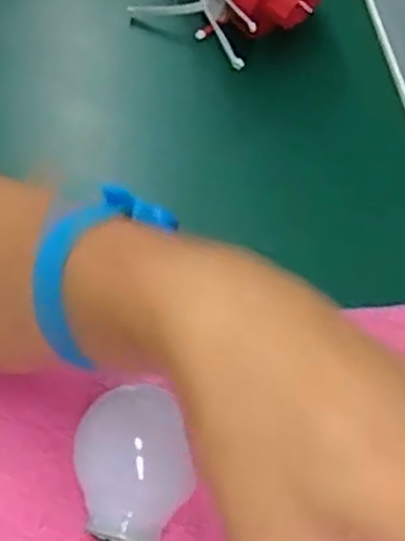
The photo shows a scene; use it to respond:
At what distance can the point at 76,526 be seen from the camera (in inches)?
14.13

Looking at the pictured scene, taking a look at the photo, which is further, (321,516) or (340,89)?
(340,89)

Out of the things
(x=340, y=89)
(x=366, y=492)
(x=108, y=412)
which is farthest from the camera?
(x=340, y=89)

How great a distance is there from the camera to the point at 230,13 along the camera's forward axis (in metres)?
0.535

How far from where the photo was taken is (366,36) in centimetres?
57.1

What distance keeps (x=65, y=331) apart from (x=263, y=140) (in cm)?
33.7

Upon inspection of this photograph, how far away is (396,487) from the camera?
7.97 inches

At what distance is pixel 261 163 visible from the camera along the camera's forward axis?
0.583m

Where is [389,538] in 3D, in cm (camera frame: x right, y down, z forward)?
(4.8, 6.9, 20.2)

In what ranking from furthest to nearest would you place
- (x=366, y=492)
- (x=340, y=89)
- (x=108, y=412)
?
(x=340, y=89) → (x=108, y=412) → (x=366, y=492)

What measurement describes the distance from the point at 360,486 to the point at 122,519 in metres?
0.154

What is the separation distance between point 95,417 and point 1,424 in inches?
2.63

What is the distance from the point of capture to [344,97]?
0.553 meters

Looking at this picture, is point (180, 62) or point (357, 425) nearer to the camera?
point (357, 425)

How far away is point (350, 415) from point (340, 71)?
1.314 ft

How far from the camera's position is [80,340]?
0.267 metres

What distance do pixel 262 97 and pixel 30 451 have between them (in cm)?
32.4

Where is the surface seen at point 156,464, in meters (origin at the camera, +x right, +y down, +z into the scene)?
(-0.020, 0.084, 0.332)

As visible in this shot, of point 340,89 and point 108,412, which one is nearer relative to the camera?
point 108,412

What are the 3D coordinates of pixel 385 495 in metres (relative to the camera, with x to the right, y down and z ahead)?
(0.047, 0.058, 0.201)

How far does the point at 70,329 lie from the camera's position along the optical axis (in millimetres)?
269

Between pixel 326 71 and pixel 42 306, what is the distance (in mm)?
358

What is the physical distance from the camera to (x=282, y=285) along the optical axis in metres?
0.240
